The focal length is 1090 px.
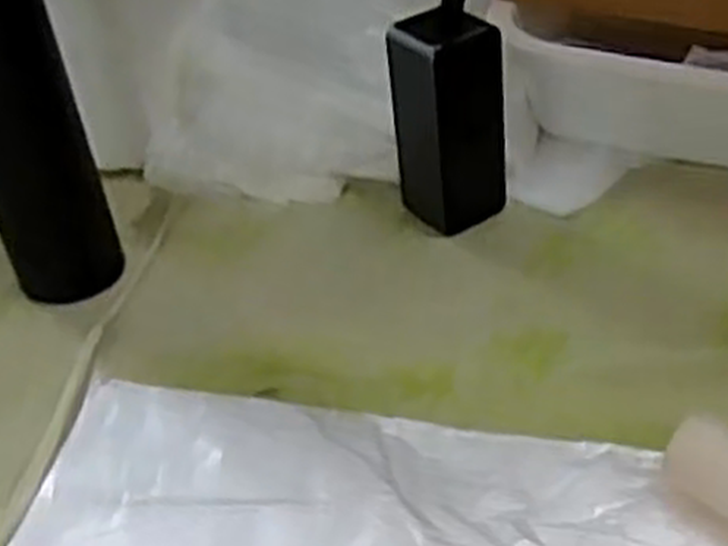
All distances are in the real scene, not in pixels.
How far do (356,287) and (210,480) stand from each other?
6.99 inches

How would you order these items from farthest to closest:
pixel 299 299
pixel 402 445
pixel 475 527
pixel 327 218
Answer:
pixel 327 218 → pixel 299 299 → pixel 402 445 → pixel 475 527

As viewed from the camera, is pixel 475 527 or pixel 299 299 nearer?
pixel 475 527

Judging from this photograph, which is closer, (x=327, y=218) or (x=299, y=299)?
(x=299, y=299)

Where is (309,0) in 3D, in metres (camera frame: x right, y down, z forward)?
(-0.038, -0.204, 0.855)

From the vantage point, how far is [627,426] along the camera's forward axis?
0.551 metres

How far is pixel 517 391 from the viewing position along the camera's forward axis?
23.01 inches

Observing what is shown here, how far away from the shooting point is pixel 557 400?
1.887ft

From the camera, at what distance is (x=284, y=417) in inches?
22.24

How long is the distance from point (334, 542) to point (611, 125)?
14.20 inches

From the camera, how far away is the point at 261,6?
0.838m

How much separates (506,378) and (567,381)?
0.034 meters

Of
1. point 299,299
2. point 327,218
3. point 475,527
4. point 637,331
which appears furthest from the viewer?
point 327,218

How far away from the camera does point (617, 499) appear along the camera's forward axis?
1.627ft

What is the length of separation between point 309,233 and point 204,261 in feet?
0.230

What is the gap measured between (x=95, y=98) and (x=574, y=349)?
1.153 feet

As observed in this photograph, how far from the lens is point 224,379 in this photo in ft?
2.065

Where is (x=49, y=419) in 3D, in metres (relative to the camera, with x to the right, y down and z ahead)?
(-0.165, 0.079, 0.605)

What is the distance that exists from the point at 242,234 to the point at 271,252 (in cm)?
2.9

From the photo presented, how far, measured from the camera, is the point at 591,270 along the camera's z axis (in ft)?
2.172

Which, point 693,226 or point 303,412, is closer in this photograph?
point 303,412

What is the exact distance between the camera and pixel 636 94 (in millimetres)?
691

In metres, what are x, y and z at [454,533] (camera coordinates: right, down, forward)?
(0.041, 0.118, 0.489)
